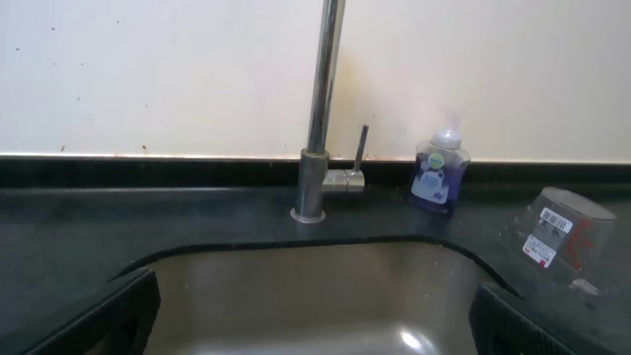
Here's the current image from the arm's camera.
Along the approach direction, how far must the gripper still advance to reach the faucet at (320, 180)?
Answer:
That'd be 29.8 centimetres.
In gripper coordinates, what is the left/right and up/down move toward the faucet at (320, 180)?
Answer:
The alignment correction needed for the faucet at (320, 180) in the gripper's frame is 0.3 centimetres to the right and 12.2 centimetres down.
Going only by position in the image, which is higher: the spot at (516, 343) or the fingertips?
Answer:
The fingertips are higher in the image.
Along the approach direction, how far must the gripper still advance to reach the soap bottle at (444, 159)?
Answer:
That'd be 37.0 centimetres.
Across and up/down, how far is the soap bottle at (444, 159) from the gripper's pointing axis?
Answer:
Shift 18.5 centimetres to the right and 12.3 centimetres down.
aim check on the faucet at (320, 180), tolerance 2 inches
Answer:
No.
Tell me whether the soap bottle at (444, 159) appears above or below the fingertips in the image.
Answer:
The soap bottle at (444, 159) appears above the fingertips in the image.
